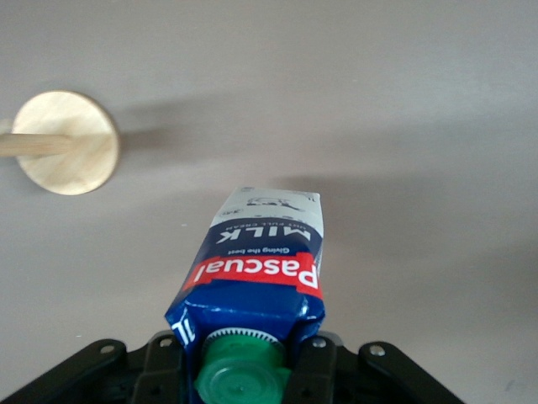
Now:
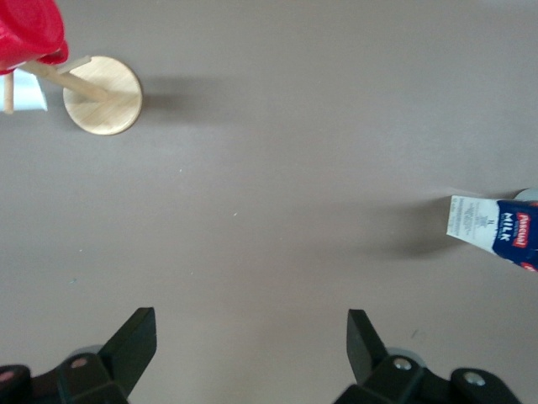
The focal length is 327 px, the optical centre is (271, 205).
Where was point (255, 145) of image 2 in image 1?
[277, 177]
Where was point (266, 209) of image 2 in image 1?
hidden
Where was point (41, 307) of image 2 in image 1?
out of view
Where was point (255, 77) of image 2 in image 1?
[265, 84]
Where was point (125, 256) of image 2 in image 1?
[135, 336]
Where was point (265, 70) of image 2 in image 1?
[276, 72]
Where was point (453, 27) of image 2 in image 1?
out of view
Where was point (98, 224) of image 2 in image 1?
[95, 303]
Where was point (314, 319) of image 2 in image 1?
hidden
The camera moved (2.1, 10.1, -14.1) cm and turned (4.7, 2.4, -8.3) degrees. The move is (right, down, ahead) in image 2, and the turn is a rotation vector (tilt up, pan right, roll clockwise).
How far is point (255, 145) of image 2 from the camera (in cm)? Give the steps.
Same point in image 1: (277, 177)
Lens distortion: small
Corrected for the turn = (277, 177) rotated by (-4.7, -2.4, 8.3) degrees = (265, 204)
Disparity in y = 204 - 145 = 59 px
Pixels from centre = 204 - 205 = -1 px
Depth = (focal length · move down - pixels from centre · move ahead) / disparity = (327 · 10.1 - (-1) · (-14.1)) / 59 = (3302.7 - 14.1) / 59 = 3288.6 / 59 = 55.7 cm
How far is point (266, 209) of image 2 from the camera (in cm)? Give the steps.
Same point in image 1: hidden, so can't triangulate
Depth by eye ≈ 56.7 cm
